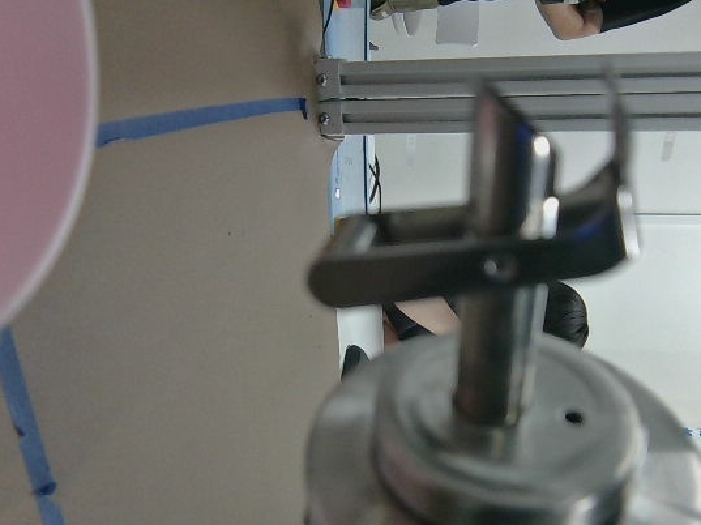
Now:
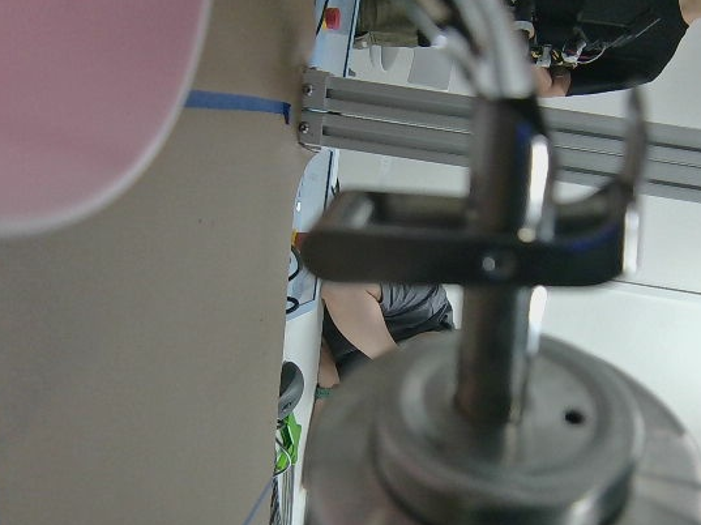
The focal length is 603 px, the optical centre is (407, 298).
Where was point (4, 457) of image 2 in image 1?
[69, 493]
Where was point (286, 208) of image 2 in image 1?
[319, 202]
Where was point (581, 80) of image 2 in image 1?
[614, 12]
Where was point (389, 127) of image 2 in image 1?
[409, 104]
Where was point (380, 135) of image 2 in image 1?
[401, 113]
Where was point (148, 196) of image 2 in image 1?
[171, 221]
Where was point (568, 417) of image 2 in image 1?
moved
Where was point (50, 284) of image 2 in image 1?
[85, 325]
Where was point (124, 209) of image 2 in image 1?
[149, 239]
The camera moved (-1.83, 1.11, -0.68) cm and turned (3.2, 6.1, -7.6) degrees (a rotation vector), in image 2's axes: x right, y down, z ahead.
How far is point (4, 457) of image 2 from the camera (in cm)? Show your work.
Same point in image 1: (69, 493)
Lens distortion: small
Without the rotation = (69, 493) rotated by (-3.2, -6.1, 7.6) degrees = (-57, 491)
Shift in x = -57 - 4 = -61 px
Pixels from centre = -57 - 407 = -464 px
Depth = (focal length * move right - pixels from centre * move ahead) / shift = (603 * (-1.83) - (-464) * (-0.68)) / (-61) = (-1103.49 - 315.52) / (-61) = -1419.01 / (-61) = 23.3 cm
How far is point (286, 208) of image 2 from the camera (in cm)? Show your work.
Same point in image 1: (319, 202)
Lens distortion: small
Without the rotation = (319, 202) rotated by (-3.2, -6.1, 7.6) degrees = (265, 219)
Shift in x = 265 - 286 = -21 px
Pixels from centre = 265 - 407 = -142 px
Depth = (focal length * move right - pixels from centre * move ahead) / shift = (603 * (-1.83) - (-142) * (-0.68)) / (-21) = (-1103.49 - 96.56) / (-21) = -1200.05 / (-21) = 57.1 cm
